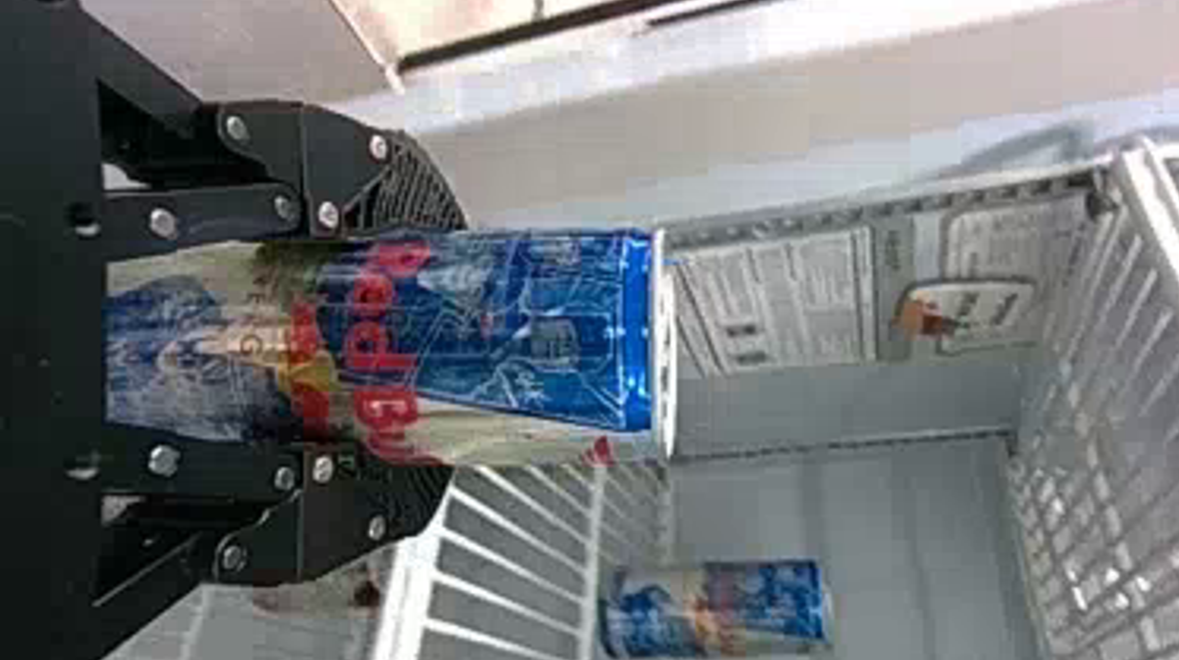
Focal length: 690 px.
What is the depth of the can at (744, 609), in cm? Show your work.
Actual span ~ 13.0 cm
Endpoints: (601, 615), (828, 606)
Span in the image = sqrt((828 - 601)**2 + (615 - 606)**2) = 227 px
Distance = focal length * actual span / span in the image = 690 * 13.0 / 227 = 39.5 cm
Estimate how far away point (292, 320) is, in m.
0.139
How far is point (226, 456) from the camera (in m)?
0.115
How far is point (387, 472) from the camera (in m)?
0.152
